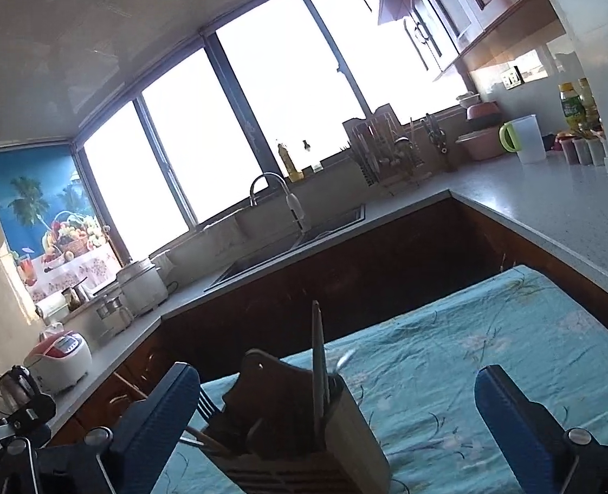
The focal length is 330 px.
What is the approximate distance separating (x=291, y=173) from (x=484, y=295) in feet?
4.65

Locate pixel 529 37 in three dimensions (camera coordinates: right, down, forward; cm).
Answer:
(81.3, -81.7, 85.8)

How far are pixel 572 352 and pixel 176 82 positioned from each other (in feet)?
7.89

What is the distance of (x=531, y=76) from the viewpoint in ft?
3.26

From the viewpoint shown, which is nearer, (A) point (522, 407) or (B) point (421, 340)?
(A) point (522, 407)

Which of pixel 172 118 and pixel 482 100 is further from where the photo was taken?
pixel 172 118

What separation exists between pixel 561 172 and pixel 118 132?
2.59 m

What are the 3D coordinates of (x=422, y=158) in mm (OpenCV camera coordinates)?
(559, -432, 1488)

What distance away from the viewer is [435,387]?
0.37 metres

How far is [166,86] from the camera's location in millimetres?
1984

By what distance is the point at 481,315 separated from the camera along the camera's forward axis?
1.505 feet

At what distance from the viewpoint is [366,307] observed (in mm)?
1326

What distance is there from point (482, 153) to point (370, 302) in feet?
2.82

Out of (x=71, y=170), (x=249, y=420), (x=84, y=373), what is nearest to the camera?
(x=249, y=420)

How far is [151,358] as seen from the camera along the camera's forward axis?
1.35m

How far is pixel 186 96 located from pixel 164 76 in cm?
26.0

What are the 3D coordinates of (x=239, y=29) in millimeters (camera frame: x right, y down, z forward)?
(-444, -1403, 1801)

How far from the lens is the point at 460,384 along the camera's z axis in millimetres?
353

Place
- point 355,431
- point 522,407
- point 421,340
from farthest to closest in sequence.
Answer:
point 421,340, point 355,431, point 522,407

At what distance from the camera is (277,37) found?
178.1 centimetres

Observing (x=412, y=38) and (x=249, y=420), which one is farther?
(x=412, y=38)

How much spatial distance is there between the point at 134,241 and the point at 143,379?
1.34 metres

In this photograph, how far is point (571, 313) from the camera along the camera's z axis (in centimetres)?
33.9
